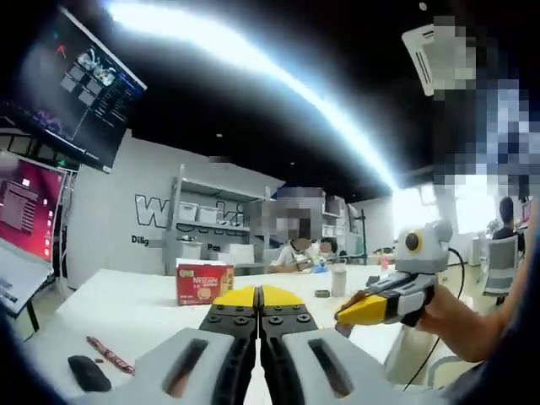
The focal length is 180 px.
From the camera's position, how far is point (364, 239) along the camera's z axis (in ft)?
6.908

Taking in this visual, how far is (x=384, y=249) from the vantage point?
287.3 cm

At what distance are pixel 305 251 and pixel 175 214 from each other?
1.608 metres

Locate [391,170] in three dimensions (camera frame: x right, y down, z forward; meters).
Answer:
(3.165, -0.850, 3.536)

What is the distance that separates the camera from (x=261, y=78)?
1.705m

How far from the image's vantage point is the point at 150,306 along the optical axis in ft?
1.501

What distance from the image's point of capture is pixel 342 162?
3480 mm

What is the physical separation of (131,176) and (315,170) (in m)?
3.645

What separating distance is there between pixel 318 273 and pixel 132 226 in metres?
2.576

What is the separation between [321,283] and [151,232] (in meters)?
2.463

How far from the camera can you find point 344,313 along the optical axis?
128 mm

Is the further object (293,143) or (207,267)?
(293,143)

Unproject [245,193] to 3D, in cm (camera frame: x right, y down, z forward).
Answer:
(-29.4, -17.2, 289.4)

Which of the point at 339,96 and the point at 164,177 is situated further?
the point at 164,177

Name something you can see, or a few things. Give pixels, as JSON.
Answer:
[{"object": "bench", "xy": [110, 308]}]

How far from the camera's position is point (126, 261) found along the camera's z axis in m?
1.973

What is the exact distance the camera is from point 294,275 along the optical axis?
4.670 feet

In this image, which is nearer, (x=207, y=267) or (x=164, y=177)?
(x=207, y=267)
